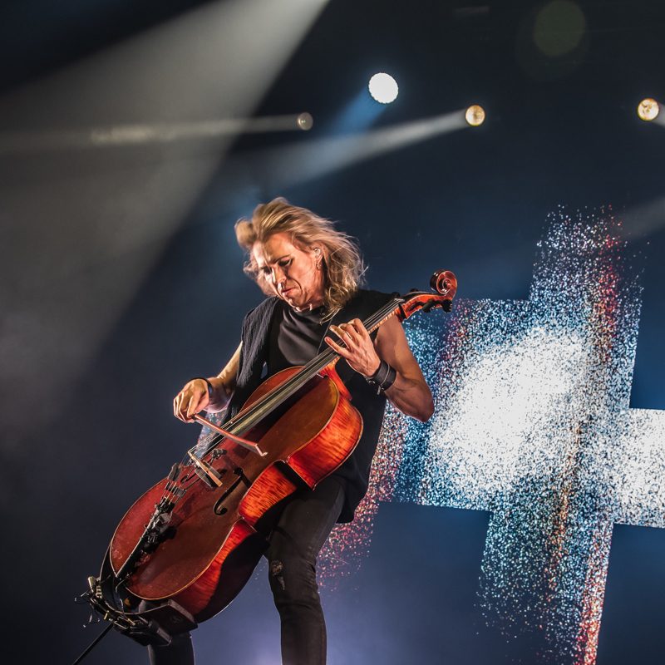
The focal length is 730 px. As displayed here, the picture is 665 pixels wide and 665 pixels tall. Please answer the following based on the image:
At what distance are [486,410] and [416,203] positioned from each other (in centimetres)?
132

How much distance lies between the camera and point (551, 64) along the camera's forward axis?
4.04m

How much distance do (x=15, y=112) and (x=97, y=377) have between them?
177 centimetres

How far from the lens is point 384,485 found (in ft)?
13.1

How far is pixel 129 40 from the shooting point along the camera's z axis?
15.3 ft

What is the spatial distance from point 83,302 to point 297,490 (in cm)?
267

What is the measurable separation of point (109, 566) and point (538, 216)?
2832 millimetres

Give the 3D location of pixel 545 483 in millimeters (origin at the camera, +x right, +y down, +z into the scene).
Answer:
(1060, 750, 3609)

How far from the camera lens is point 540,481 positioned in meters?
3.62

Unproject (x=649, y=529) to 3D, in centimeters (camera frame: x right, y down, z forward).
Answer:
(148, 92, 339)

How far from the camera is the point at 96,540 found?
14.5ft

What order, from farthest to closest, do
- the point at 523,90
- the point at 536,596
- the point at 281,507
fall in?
1. the point at 523,90
2. the point at 536,596
3. the point at 281,507

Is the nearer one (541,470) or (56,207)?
(541,470)

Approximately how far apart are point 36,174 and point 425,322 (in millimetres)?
2673

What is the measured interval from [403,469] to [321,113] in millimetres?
2309

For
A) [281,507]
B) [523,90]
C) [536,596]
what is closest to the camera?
[281,507]

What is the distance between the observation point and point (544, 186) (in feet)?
13.2

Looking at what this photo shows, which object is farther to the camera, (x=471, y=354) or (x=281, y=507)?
(x=471, y=354)

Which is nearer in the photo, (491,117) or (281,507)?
(281,507)

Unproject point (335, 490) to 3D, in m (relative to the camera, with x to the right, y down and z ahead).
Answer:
(0.01, 0.59, 2.70)

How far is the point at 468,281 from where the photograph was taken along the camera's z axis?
13.5 ft

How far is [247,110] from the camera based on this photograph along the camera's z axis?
191 inches

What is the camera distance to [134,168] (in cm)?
482
